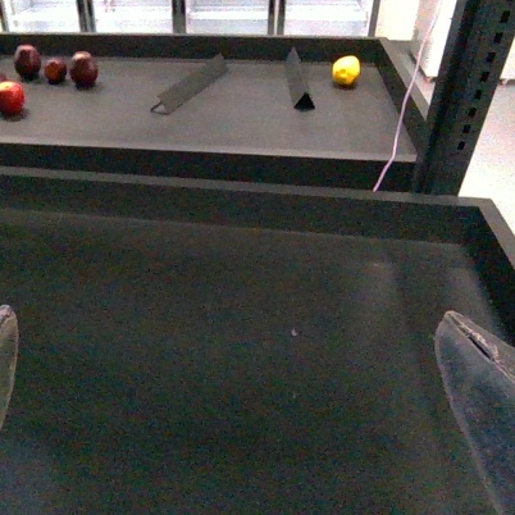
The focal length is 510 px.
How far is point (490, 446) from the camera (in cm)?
8.5
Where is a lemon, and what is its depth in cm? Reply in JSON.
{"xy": [345, 69], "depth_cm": 133.4}
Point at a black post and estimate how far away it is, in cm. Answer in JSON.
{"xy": [484, 41], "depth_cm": 65.6}
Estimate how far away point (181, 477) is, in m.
0.488
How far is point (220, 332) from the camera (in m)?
0.644
